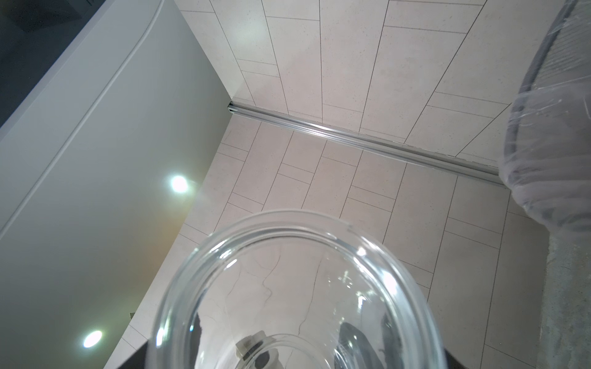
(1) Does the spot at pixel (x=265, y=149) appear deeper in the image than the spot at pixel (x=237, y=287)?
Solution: Yes
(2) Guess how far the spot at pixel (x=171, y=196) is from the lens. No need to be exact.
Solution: 68 cm
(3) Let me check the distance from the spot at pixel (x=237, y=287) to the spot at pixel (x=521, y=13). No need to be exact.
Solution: 49 cm
